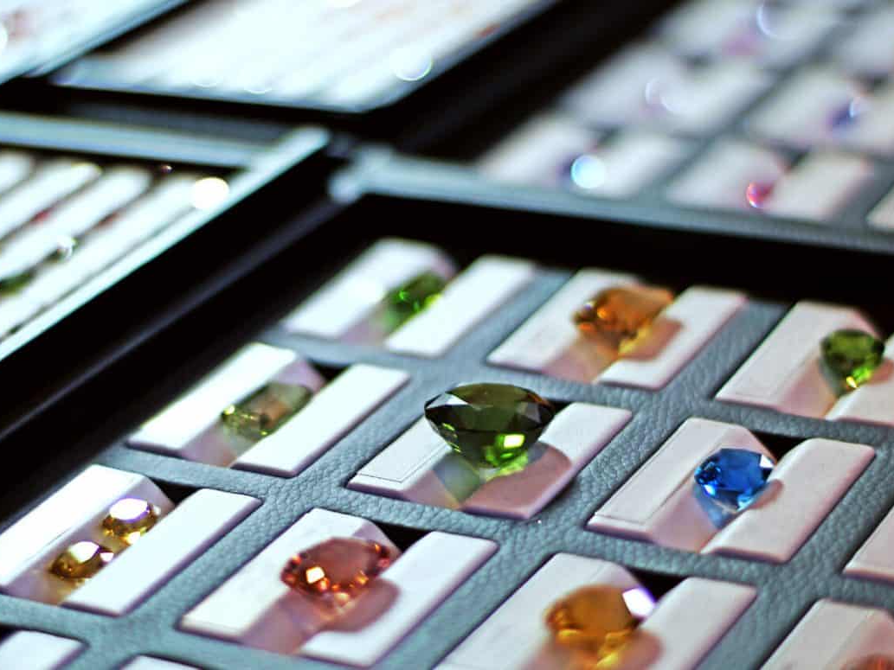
Q: Does the gemstone seen at (490, 423) fall at a range of less than 10 centimetres from the camera? Format: JSON
A: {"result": false}
Q: Which of the spot at pixel (870, 302) and the spot at pixel (829, 531) is at the front, depth-wise? Format: JSON
A: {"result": "spot at pixel (829, 531)"}
Q: What's the z-distance of the spot at pixel (348, 419) from the camera? I need it in cm. Format: JSON
A: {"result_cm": 34.3}
Q: Tell me how far into the scene the spot at pixel (486, 341) sits, measured from the camera. I need it in cm. Format: JSON
A: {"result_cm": 36.3}
Q: Say how far the spot at pixel (870, 302) is from the gemstone seen at (490, 423). I need it in cm. Format: JSON
A: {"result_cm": 6.0}
